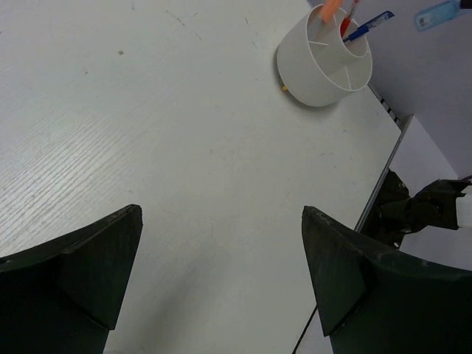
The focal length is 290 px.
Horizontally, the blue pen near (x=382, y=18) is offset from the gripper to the right.
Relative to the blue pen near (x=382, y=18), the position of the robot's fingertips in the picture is lower.
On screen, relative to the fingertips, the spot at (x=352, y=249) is lower.
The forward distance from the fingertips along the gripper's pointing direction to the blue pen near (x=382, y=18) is 0.377 metres.
